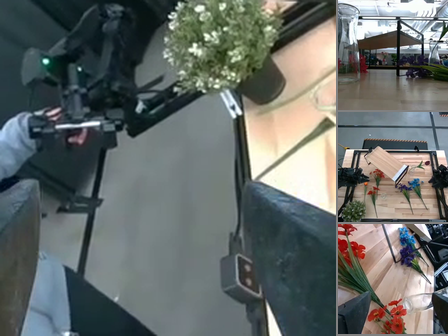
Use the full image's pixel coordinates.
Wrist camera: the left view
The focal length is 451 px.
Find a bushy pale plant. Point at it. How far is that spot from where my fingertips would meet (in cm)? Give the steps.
Where the fingertips would meet: pixel (149, 197), depth ≈ 10.9 cm
Bushy pale plant: pixel (220, 36), depth ≈ 64.4 cm
Forward = object depth − fingertip depth = 64.4 − 10.9 = 53.5 cm
Right of the fingertips ≈ 15.2 cm
Down from the fingertips ≈ -13.8 cm
Distance = √(forward² + right² + down²) = √(53.5² + 15.2² + (-13.8)²) = 57.3 cm
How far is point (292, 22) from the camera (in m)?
0.81
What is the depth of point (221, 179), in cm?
197.7
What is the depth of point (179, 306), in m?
1.72
